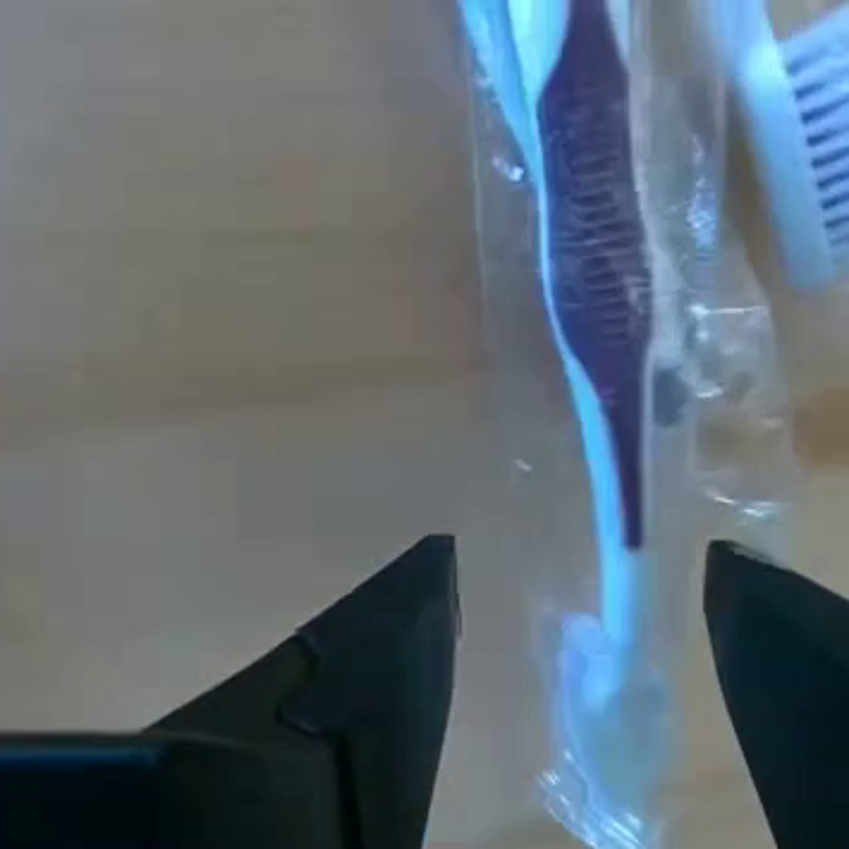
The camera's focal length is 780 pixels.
### Along the gripper's axis, how far is the toothbrush at x=816, y=84 ahead of the jaws, in metres?
The toothbrush at x=816, y=84 is 0.011 m ahead.

### wrist view, how much up or down to line the jaws with the toothbrush at x=816, y=84, in metres?
That's 0.064 m up, gripper frame.

### Determine the left-right offset of the toothbrush at x=816, y=84 from the fingertips. (in metres)
0.029 m right to line up with the toothbrush at x=816, y=84.

